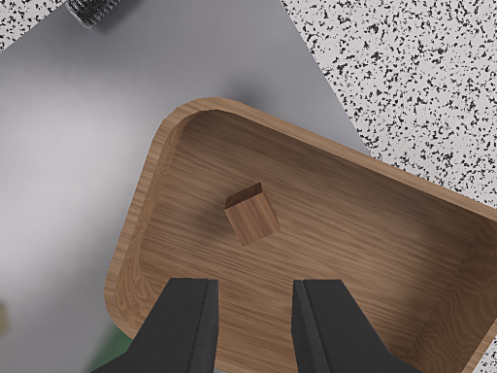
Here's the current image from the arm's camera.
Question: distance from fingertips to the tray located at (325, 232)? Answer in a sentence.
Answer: From the end effector fingertips to the tray located at (325, 232) it is 14.3 cm.

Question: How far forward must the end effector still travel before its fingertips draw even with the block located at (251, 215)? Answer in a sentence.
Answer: Along the gripper's pointing direction, the block located at (251, 215) lies ahead of the fingertips by 10.4 cm.

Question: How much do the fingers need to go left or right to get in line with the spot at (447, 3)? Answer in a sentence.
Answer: The off-center distance of the spot at (447, 3) from the gripper centerline is 10.9 cm right.

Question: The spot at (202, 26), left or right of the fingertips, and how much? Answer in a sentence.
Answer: I need to move sideways to line up with the spot at (202, 26), and the move is 2.7 cm left.

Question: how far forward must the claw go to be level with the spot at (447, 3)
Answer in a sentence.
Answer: Along the tool axis, the spot at (447, 3) sits beyond the tool tip by 13.6 cm.

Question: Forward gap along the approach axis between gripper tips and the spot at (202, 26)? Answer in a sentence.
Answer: The axial distance from the jaws to the spot at (202, 26) is 13.4 cm.

